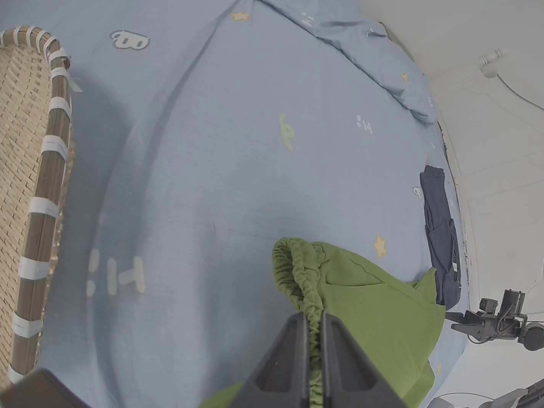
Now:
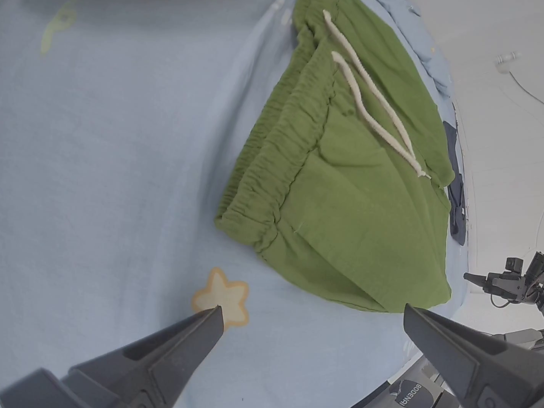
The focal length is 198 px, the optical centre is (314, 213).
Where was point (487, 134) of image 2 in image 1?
[481, 154]
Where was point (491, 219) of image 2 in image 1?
[492, 252]
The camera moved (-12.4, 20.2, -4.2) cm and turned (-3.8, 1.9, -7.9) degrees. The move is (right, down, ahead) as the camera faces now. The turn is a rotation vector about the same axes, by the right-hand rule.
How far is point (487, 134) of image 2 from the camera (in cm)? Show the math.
Match in image 1: (481, 154)
Lens distortion: too large to triangulate
Estimated depth: about 81.3 cm
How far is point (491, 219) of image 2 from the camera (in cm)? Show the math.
Match in image 1: (492, 252)
Lens distortion: too large to triangulate
Estimated depth: about 75.2 cm
